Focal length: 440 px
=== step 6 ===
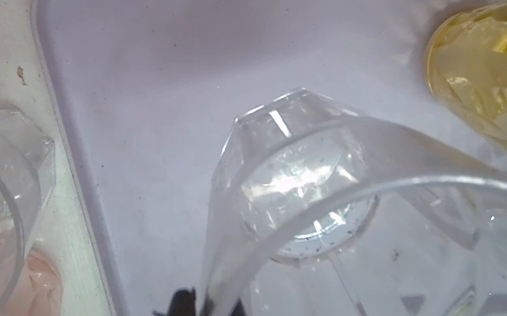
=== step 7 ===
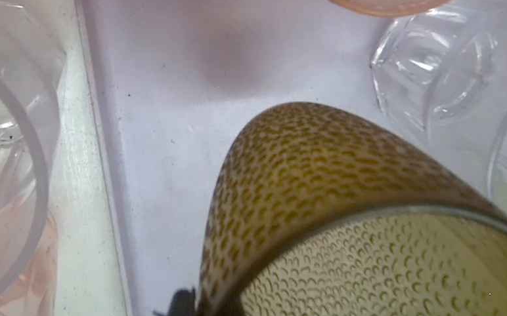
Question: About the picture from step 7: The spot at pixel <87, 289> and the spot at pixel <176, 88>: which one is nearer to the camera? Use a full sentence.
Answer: In the comparison between the spot at pixel <87, 289> and the spot at pixel <176, 88>, the closer to the camera is the spot at pixel <176, 88>.

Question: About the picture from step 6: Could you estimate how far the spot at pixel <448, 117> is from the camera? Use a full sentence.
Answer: The camera is separated from the spot at pixel <448, 117> by 295 mm.

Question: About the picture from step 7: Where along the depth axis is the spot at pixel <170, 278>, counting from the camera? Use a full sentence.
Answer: The range from the camera to the spot at pixel <170, 278> is 243 mm.

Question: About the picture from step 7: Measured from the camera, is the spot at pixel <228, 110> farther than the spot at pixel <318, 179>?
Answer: Yes.

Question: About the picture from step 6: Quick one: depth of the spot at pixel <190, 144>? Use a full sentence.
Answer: The spot at pixel <190, 144> lies at roughly 271 mm from the camera.

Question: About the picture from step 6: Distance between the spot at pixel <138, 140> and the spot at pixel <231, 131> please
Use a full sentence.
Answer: The actual distance between the spot at pixel <138, 140> and the spot at pixel <231, 131> is close to 57 mm.

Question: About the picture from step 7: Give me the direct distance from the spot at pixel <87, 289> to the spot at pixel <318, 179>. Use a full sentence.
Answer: Taking depth into account, the spot at pixel <87, 289> and the spot at pixel <318, 179> are 188 mm apart.

